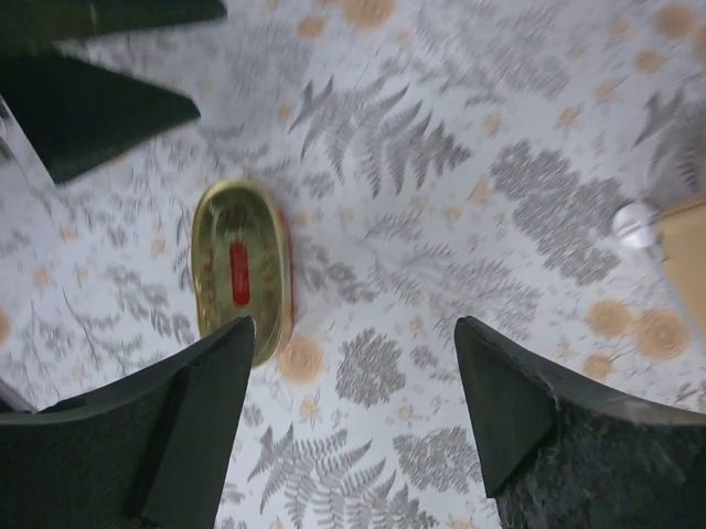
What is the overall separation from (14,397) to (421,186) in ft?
1.333

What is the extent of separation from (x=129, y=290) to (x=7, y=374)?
5.45 inches

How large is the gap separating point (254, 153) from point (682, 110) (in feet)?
1.159

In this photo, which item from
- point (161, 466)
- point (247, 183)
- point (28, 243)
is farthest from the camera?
point (28, 243)

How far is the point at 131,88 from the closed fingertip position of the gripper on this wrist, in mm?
170

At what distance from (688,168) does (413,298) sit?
9.52 inches

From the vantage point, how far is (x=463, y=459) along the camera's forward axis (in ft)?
1.121

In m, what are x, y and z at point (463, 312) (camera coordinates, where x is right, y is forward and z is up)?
(0.086, 0.349, -0.035)

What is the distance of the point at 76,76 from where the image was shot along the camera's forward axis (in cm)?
20.5

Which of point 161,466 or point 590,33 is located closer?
point 161,466

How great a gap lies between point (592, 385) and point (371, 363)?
0.275 meters

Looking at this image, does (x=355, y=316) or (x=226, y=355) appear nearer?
(x=226, y=355)

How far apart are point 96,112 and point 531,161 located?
306 mm

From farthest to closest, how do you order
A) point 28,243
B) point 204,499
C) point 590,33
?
1. point 28,243
2. point 590,33
3. point 204,499

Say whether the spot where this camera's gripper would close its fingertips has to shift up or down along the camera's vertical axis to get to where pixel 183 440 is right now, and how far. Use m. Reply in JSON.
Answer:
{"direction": "down", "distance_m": 0.017}

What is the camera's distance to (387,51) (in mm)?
371

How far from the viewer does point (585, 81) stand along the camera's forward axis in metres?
0.352

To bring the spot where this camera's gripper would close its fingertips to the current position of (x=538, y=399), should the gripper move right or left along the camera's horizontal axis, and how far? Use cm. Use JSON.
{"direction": "right", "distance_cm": 3.6}

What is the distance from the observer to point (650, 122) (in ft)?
1.131

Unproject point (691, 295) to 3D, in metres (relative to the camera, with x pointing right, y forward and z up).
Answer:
(0.243, 0.311, -0.019)

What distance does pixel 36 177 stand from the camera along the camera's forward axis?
39.6 centimetres

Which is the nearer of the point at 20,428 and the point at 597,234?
the point at 20,428

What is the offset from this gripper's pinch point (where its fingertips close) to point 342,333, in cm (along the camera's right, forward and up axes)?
(-1.1, 20.9, -3.4)

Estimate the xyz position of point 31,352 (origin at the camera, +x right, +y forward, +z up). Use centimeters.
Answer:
(-29.4, 38.5, -7.5)

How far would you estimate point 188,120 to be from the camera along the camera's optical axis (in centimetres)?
22.5

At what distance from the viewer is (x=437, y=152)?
1.182 ft

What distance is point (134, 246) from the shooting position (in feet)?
1.253
